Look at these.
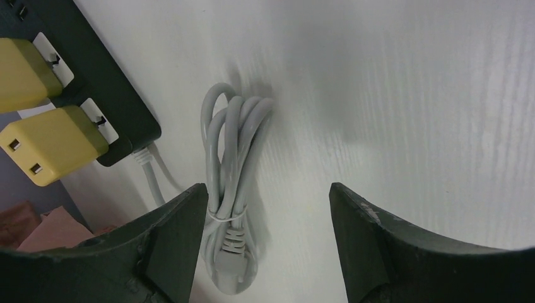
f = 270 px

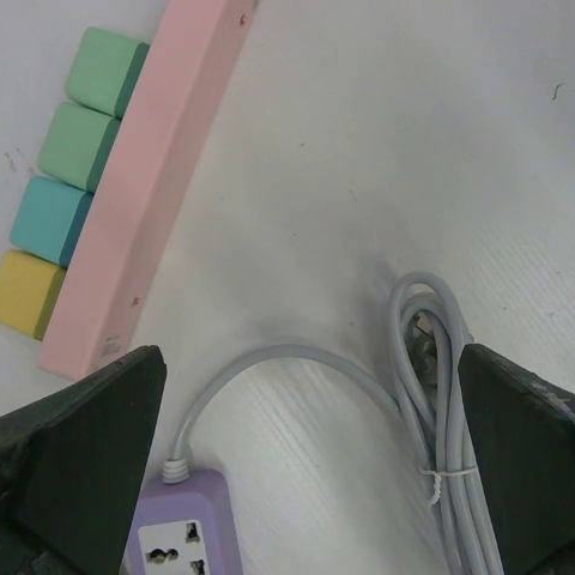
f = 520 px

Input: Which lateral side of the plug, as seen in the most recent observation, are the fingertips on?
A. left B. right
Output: B.
